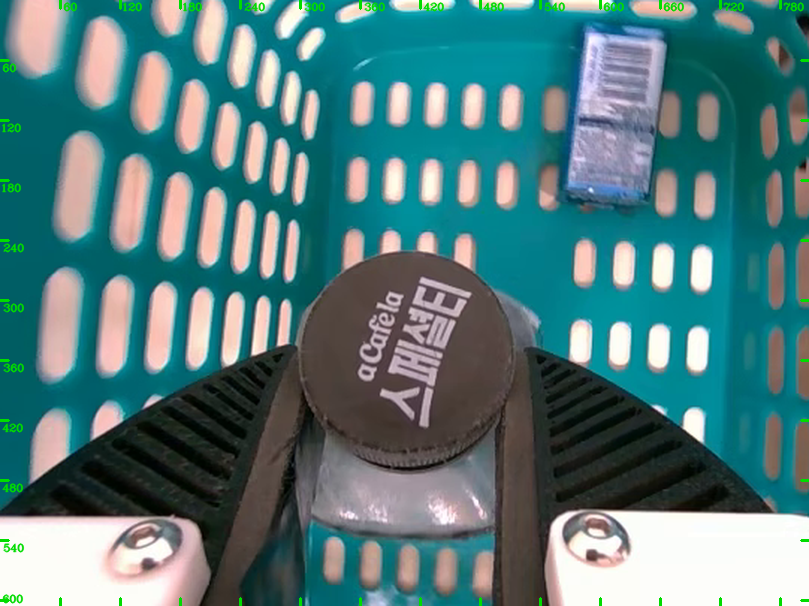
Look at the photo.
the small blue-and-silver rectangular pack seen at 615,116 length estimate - 7.7 centimetres.
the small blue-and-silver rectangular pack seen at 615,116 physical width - 3.6 centimetres.
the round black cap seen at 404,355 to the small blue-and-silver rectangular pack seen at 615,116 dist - 18.8 centimetres.
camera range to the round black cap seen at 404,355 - 10.6 centimetres.
